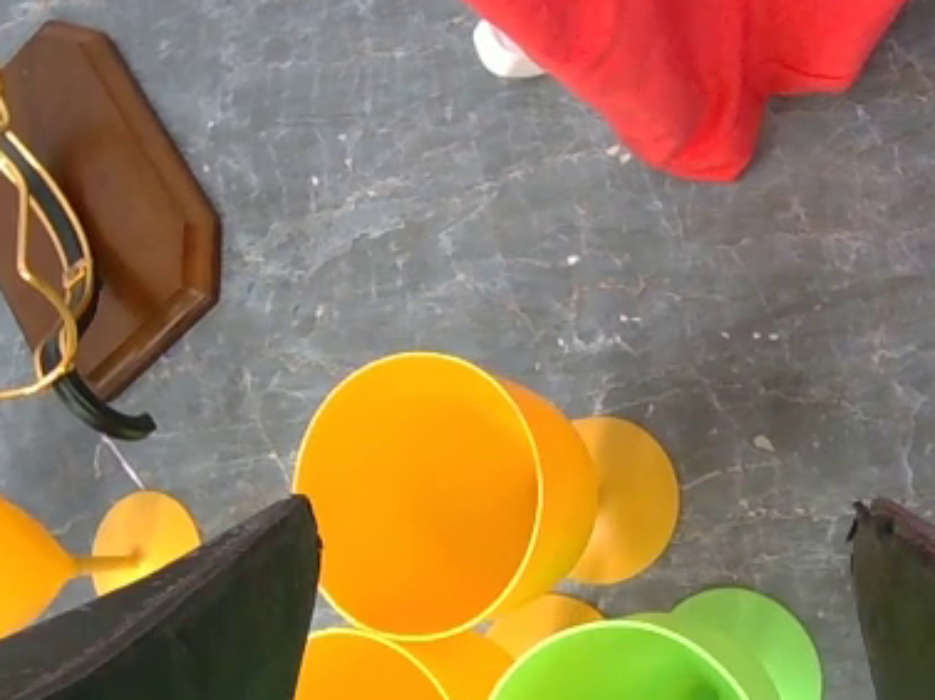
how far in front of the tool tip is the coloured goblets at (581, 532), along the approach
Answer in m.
The coloured goblets at (581, 532) is 0.087 metres ahead.

